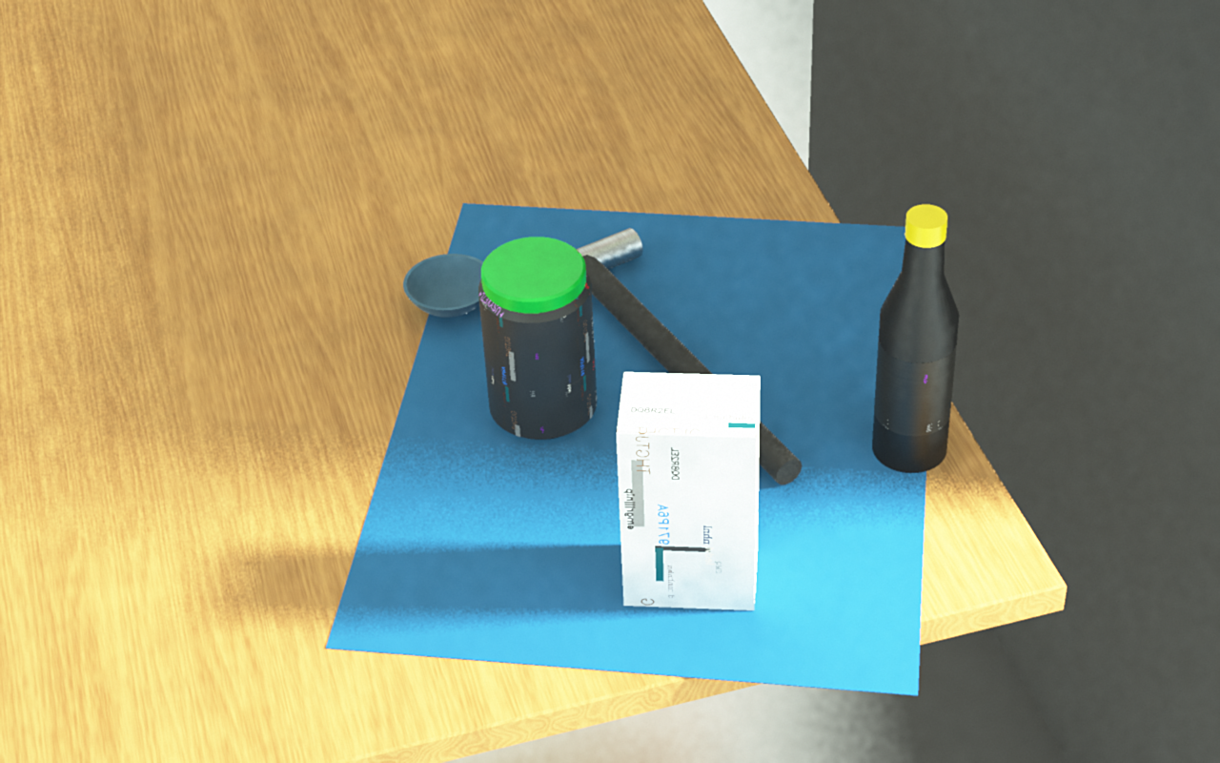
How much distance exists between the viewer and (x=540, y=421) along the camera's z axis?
1765 mm

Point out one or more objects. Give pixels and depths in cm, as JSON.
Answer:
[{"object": "bottle", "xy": [916, 352], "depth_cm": 166.0}, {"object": "box", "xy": [688, 489], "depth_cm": 155.9}]

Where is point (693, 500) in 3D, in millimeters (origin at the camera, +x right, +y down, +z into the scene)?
(59, 85, 1565)

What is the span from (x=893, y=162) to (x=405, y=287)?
0.983m

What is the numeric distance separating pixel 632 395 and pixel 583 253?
1.287 feet

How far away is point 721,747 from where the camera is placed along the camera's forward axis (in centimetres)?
259.3

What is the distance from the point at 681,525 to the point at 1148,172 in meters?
0.702

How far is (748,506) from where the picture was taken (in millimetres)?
1565

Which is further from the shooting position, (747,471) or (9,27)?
(9,27)

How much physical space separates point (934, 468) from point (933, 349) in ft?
0.422

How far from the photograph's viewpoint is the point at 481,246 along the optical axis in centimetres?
198.4

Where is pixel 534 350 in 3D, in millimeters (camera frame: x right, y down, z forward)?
(-59, -24, 1716)

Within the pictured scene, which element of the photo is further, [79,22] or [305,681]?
[79,22]

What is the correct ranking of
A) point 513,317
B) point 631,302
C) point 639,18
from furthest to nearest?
point 639,18, point 631,302, point 513,317

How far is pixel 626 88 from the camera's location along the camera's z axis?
7.122 ft

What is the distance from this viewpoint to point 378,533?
5.614 feet

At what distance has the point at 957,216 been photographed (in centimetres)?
253.8

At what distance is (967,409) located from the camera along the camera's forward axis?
2.639 m
